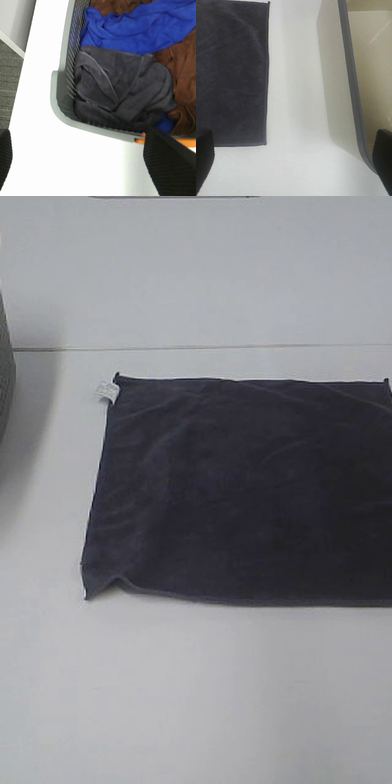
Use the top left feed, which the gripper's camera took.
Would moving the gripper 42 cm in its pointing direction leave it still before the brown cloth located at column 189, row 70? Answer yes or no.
no
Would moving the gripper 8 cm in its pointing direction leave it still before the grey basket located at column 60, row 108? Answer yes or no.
yes
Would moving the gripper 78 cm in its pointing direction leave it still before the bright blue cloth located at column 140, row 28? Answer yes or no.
no
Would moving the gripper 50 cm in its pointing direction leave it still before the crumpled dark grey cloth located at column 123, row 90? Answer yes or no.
no
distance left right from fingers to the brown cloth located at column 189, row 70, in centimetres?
20.8 cm right
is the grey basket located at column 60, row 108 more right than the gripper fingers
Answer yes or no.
no
